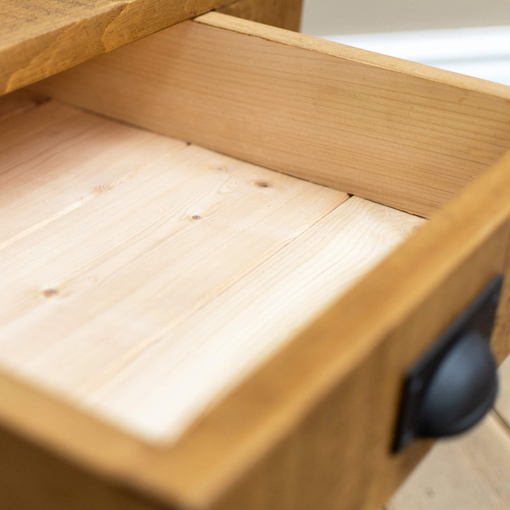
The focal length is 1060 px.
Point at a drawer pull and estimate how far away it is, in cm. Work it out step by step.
Location: (453, 376)
Opposite edges: (397, 450), (502, 278)
Size in the image = √((502 − 397)² + (450 − 278)²) = 202 px
Real size ≈ 9.0 cm
Depth = focal length × real size ÷ size in the image = 1060 × 9.0 ÷ 202 = 47.2 cm
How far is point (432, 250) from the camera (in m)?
0.447
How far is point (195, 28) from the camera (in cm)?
69.2
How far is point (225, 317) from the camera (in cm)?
56.6
